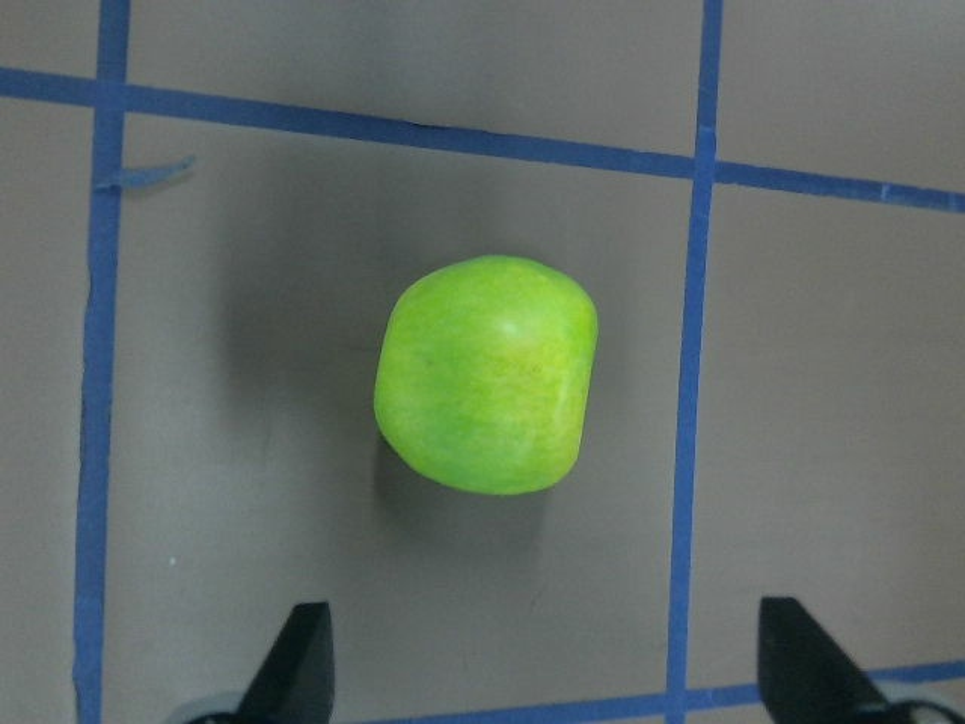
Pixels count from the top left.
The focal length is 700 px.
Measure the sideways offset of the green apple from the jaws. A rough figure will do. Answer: That's 12 mm to the left.
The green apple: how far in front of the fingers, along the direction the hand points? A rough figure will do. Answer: 58 mm forward.
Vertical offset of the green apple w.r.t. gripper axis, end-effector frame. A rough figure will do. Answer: Jog 59 mm up.
